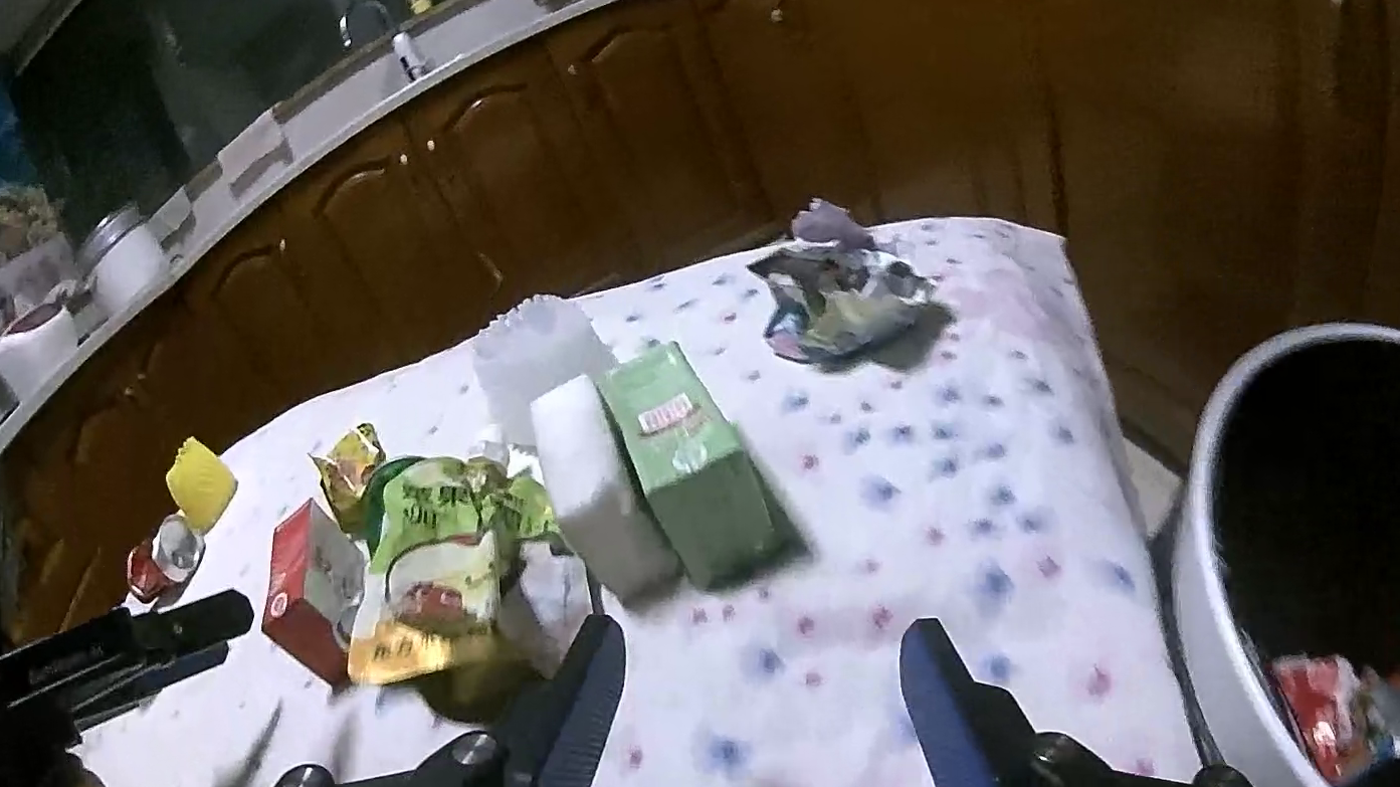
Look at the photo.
- If you were moving the green-yellow pouch instead, would you move it left or right, as the camera sees it, to put it dead centre?
= right
- For a vector drawn from the green-yellow pouch to the crumpled foil wrapper in image coordinates, does its horizontal component point right or left?
= right
